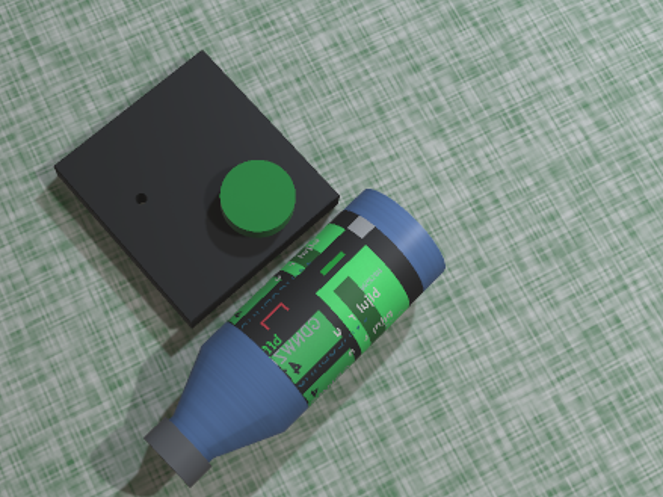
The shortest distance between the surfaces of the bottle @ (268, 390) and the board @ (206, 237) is 1 centimetre.
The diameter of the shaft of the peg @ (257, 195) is 4 centimetres.
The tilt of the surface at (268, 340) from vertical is 81 degrees.
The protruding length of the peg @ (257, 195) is 1 centimetre.
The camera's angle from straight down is 16 degrees.
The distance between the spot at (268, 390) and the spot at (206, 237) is 9 centimetres.
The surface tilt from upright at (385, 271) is 68 degrees.
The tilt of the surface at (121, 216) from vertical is 90 degrees.
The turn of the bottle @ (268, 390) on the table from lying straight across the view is 45 degrees.
